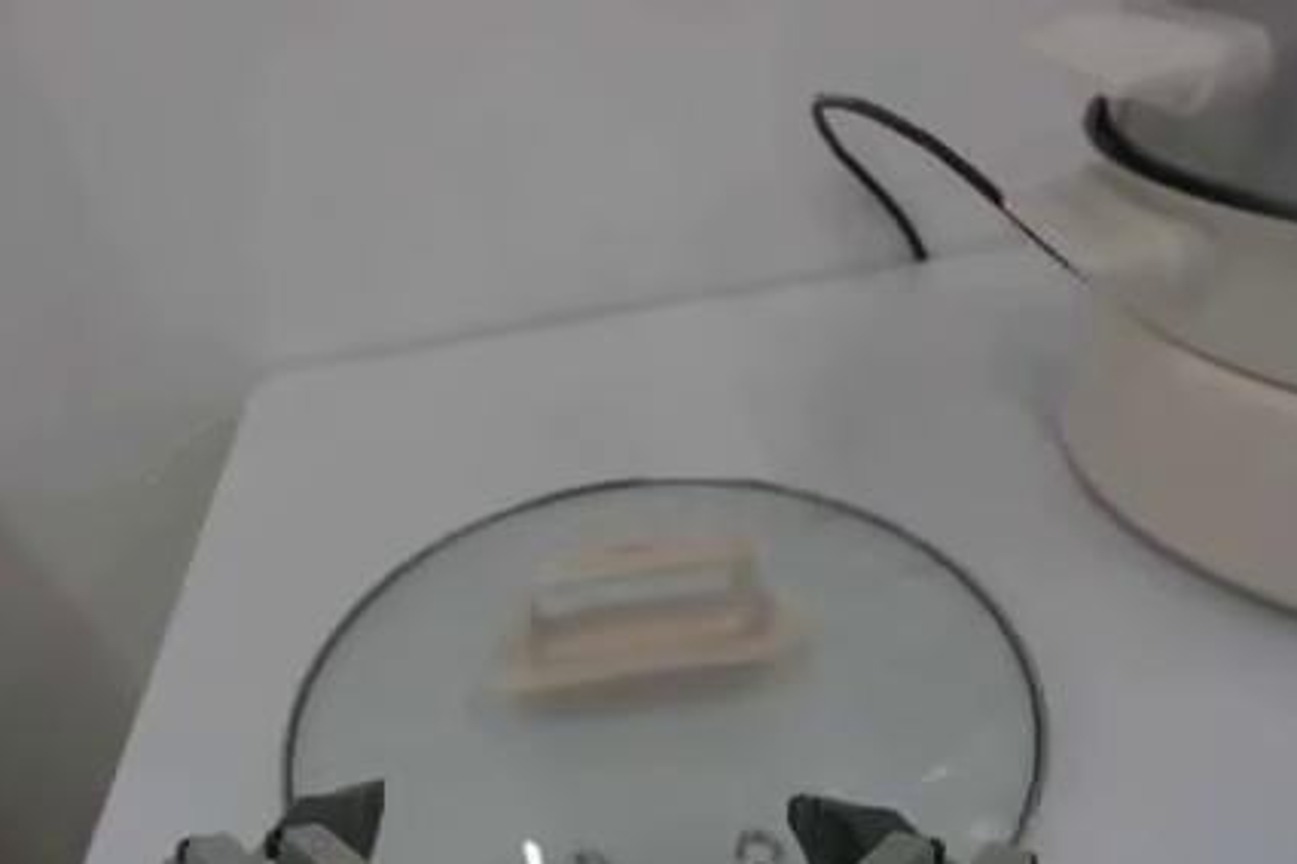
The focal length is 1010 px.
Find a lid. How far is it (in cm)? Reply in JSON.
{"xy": [669, 654], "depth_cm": 35.7}
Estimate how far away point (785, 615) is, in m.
0.371
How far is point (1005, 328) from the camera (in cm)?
58.0
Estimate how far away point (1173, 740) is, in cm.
34.1
